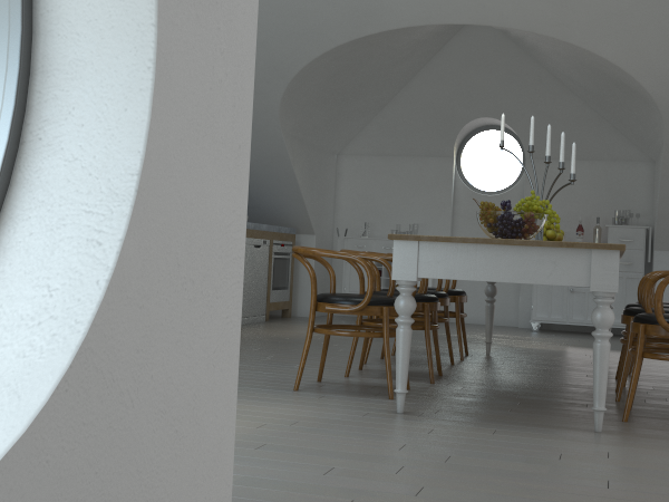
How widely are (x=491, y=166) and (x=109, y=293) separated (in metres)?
45.1

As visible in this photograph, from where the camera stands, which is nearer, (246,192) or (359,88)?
(246,192)

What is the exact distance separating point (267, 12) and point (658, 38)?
3235 millimetres

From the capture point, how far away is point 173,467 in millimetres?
1962

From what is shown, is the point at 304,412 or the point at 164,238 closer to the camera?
the point at 164,238

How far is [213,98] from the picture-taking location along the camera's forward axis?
6.76ft

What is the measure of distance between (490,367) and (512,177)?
3970cm

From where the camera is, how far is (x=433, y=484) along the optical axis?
307 cm

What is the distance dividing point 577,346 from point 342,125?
3603 millimetres

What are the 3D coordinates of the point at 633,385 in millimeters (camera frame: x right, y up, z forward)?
(1368, -613, 4536)

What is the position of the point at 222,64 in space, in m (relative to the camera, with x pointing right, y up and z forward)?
(-0.24, 0.40, 2.10)

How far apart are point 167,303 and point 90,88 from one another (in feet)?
1.41

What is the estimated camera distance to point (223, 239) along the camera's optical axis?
2.15m

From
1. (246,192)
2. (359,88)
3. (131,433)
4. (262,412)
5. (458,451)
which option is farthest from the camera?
(359,88)

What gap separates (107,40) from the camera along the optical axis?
182 cm

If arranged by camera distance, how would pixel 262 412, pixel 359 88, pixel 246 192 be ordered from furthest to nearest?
pixel 359 88
pixel 262 412
pixel 246 192

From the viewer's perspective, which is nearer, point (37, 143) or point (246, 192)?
point (37, 143)

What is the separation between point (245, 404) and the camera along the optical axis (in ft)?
14.7

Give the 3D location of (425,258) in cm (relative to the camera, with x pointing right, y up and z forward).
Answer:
(40, -3, 438)

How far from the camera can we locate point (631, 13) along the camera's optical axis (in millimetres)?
7679

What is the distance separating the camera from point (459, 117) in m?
10.8

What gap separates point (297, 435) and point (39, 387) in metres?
2.31

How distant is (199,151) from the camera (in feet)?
6.57
